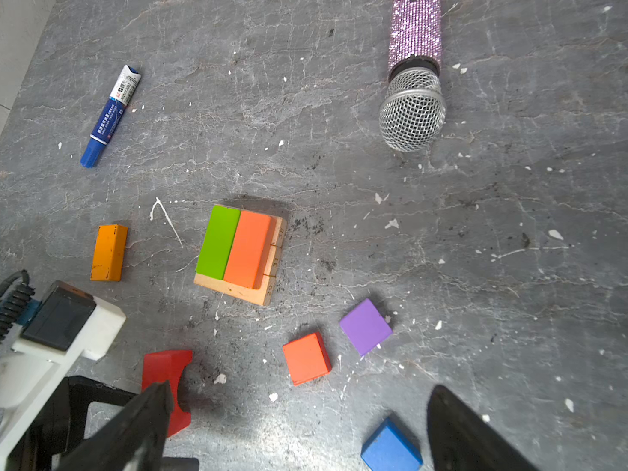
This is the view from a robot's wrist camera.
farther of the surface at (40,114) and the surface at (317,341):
The surface at (40,114).
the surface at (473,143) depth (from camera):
0.243 metres.
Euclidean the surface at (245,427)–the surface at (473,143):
0.292 metres.
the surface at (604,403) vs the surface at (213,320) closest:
The surface at (604,403).
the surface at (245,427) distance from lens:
0.242 metres.
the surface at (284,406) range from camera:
0.238 metres.
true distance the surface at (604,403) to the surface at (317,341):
0.185 metres.
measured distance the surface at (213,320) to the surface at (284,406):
0.097 metres.
